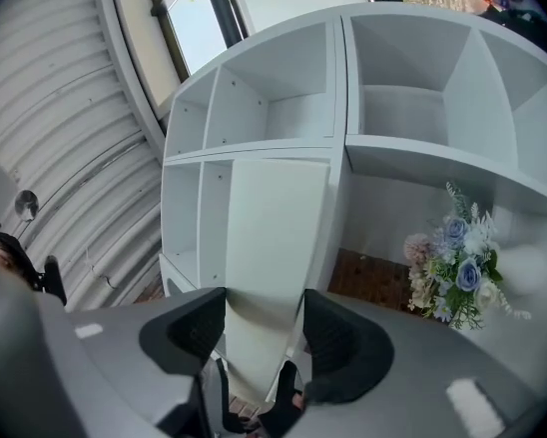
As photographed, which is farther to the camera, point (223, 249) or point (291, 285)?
point (223, 249)

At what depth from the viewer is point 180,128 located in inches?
19.15

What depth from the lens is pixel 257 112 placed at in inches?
17.37

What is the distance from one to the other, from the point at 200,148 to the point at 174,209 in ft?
0.957

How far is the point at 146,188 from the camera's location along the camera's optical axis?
113.9 cm

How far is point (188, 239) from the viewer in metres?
0.643

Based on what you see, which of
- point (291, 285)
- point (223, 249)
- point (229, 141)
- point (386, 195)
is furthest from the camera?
point (386, 195)

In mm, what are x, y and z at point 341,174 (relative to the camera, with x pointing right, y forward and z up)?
(96, 196, 61)

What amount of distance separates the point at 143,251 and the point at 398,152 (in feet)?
4.608

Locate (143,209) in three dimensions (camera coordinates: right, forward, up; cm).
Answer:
(-125.6, 116.5, 8.7)

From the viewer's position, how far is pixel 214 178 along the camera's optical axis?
0.372m

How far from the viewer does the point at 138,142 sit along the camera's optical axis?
988mm

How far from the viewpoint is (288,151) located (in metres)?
0.221

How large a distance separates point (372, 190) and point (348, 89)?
58.3cm

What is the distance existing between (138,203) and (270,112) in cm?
144.1

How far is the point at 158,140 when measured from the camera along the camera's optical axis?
0.982m

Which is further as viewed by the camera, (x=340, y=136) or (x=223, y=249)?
(x=223, y=249)

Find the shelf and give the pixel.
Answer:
(339, 82)
